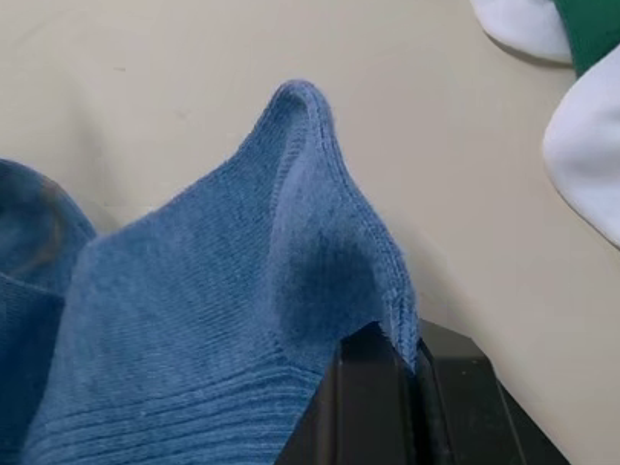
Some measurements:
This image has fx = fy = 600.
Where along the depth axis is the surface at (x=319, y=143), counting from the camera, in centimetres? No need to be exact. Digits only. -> 10
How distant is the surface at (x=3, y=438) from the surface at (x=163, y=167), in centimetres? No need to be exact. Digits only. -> 9
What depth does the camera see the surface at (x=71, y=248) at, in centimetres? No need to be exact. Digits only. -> 18
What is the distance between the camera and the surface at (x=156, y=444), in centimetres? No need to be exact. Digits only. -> 12
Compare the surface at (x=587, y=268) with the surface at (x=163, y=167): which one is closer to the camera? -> surface at (x=587, y=268)
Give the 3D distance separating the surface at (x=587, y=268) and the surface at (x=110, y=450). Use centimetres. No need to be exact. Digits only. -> 12
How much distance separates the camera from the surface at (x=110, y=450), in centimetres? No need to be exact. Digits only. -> 12
